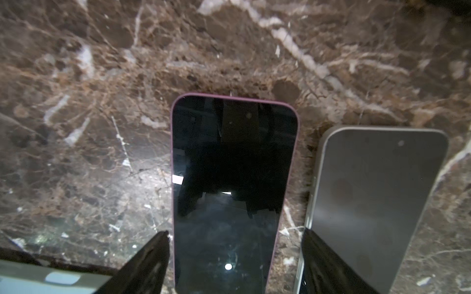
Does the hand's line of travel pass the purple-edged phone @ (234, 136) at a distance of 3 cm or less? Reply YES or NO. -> NO
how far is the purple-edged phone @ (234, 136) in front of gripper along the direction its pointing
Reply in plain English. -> The along-axis distance from the fingertips to the purple-edged phone @ (234, 136) works out to 0.9 in.
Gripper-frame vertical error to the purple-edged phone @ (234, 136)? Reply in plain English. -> For the arm to point straight at the purple-edged phone @ (234, 136), its up/down shift in the tool frame is 2.0 in up.
